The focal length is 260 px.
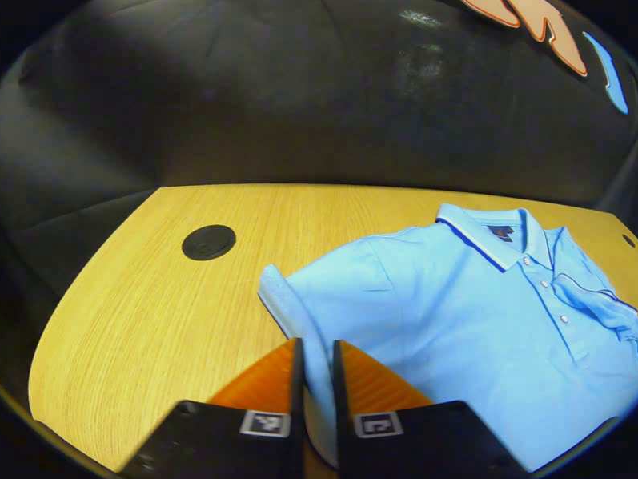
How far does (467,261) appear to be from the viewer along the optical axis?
8.24 inches

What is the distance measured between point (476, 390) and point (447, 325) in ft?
0.19

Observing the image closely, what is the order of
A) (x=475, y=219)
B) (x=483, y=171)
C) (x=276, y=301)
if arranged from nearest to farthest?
(x=276, y=301)
(x=475, y=219)
(x=483, y=171)

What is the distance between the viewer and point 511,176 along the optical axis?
0.30 meters

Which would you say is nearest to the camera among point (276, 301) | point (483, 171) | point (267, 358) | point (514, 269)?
point (267, 358)

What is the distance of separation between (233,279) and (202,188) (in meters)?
0.18

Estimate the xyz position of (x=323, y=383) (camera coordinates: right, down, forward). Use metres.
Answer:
(0.002, 0.078, 0.104)

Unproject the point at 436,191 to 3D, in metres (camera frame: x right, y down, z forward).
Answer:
(0.159, -0.075, 0.316)

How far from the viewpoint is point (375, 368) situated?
0.10 metres

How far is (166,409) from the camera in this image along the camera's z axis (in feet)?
0.29

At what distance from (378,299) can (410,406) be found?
3.91 inches

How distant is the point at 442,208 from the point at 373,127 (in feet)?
0.43

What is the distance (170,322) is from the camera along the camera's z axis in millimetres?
140

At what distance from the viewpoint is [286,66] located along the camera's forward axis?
0.21 meters

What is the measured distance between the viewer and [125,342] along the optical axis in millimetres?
120

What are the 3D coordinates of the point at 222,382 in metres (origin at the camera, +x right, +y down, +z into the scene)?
(-0.052, 0.088, 0.112)

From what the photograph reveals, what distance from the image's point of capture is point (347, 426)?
61 millimetres

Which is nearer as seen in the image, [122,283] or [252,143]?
[122,283]

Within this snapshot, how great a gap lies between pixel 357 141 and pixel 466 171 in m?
0.16

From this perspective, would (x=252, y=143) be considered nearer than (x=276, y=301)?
No

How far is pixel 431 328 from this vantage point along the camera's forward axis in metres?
0.15

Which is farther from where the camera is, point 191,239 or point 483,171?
point 483,171

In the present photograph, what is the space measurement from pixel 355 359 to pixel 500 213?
0.29 metres
